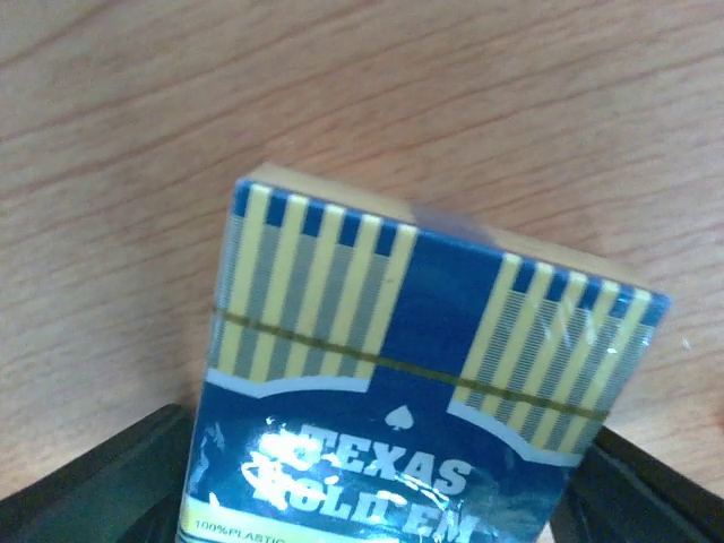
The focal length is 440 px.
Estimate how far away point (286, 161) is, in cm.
7.7
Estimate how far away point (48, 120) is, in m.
0.07
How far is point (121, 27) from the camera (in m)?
0.07
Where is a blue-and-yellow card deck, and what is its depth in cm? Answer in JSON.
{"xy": [430, 396], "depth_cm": 6.7}
